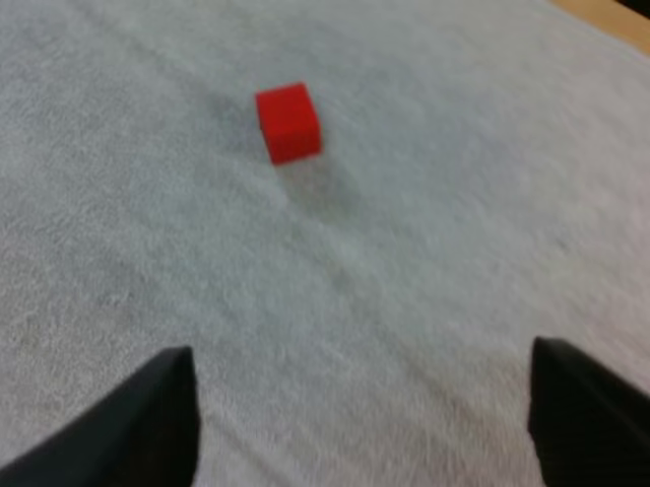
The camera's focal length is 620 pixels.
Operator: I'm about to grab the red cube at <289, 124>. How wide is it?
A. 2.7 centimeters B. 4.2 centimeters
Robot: B. 4.2 centimeters
